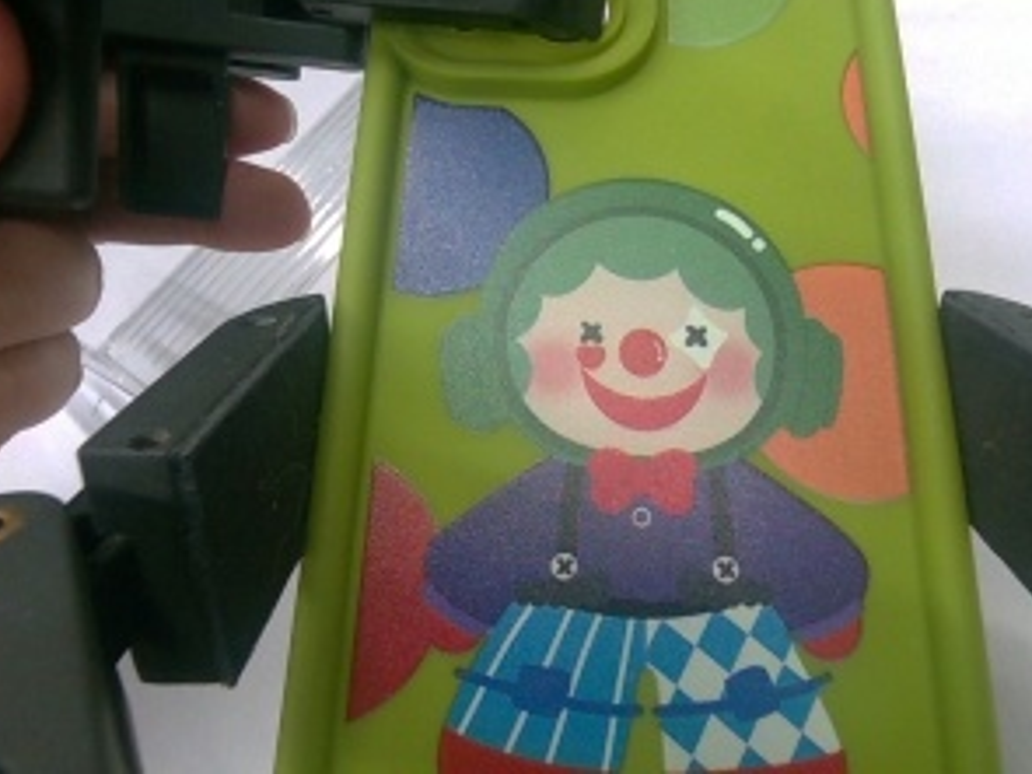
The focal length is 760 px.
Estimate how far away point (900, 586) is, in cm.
7.4
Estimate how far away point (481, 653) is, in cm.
7.4
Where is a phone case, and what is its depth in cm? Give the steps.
Position in the image: (634, 579)
Opposite edges: (334, 353), (939, 353)
Size in pixels = 939 − 334 = 605 px
Real size ≈ 6.5 cm
Distance from the camera = focal length × real size ÷ size in pixels = 760 × 6.5 ÷ 605 = 8.2 cm
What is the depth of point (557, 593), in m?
0.07
